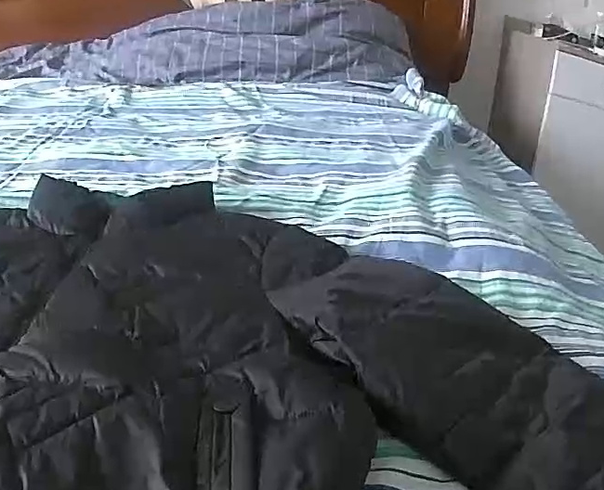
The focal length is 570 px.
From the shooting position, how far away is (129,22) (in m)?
1.806

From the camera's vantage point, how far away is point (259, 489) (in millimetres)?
258

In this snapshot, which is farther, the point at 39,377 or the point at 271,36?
the point at 271,36

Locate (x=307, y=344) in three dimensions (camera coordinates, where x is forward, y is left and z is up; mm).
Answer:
(424, -4, -74)

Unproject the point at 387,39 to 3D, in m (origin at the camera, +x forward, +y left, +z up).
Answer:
(1.690, -0.270, 0.647)

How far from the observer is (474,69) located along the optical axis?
2.072 meters

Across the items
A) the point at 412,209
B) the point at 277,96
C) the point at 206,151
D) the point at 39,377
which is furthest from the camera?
the point at 277,96

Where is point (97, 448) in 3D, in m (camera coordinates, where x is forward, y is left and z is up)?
(0.280, 0.110, -0.107)

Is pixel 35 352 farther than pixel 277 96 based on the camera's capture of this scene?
No

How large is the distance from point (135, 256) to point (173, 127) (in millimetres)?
624

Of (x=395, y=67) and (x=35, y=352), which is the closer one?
(x=35, y=352)

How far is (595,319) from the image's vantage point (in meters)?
0.576

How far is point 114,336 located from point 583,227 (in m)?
1.844

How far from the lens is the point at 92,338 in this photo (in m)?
0.387

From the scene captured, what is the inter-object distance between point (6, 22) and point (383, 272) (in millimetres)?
1899

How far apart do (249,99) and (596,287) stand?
0.884m

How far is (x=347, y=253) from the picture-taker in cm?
59.4

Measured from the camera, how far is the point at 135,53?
163.5 cm

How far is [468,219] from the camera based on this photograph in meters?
0.721

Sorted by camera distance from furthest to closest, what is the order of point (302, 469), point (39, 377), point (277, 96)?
point (277, 96) → point (39, 377) → point (302, 469)

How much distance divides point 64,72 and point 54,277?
1.344 metres

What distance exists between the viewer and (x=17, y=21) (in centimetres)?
178.5

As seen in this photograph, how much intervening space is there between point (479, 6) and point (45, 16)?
154.1cm
